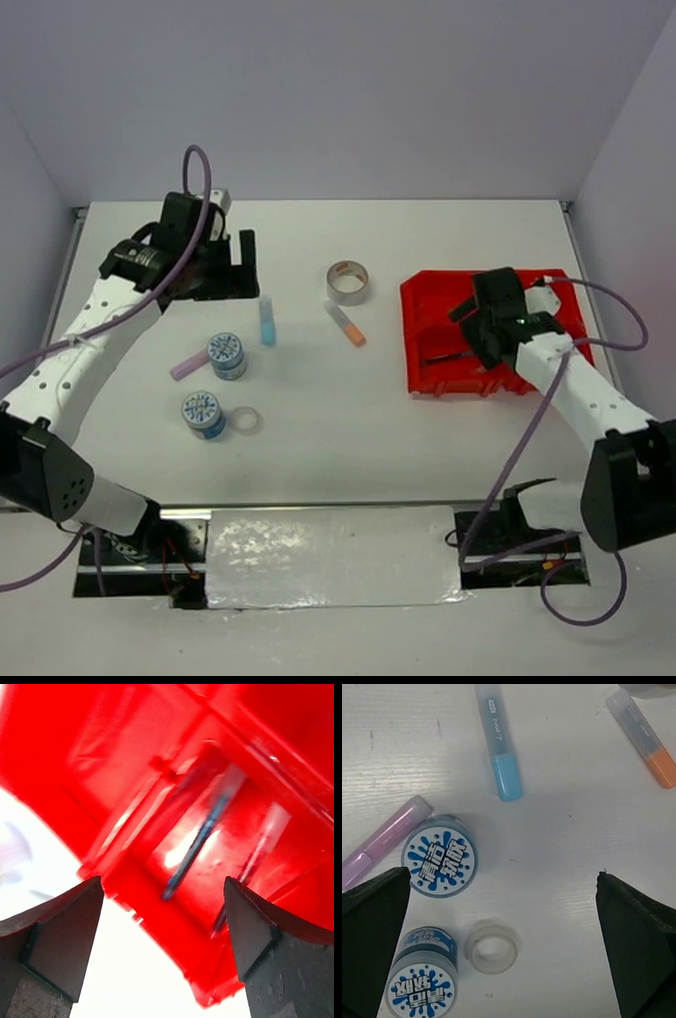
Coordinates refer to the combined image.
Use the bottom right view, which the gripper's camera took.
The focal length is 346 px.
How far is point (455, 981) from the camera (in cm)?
31.1
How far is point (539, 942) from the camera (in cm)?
39.0
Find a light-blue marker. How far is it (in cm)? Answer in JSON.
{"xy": [500, 761], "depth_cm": 33.4}
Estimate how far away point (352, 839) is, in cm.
33.8
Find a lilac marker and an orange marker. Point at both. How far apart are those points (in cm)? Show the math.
Lilac marker: pixel (380, 854), depth ~ 33.6 cm
Orange marker: pixel (644, 737), depth ~ 35.4 cm
Gap across the image ~ 29.1 cm
Depth gap = 35.4 - 33.6 = 1.8 cm
Distance = sqrt(gap across the image**2 + depth gap**2) = sqrt(29.1**2 + 1.8**2) = 29.2 cm
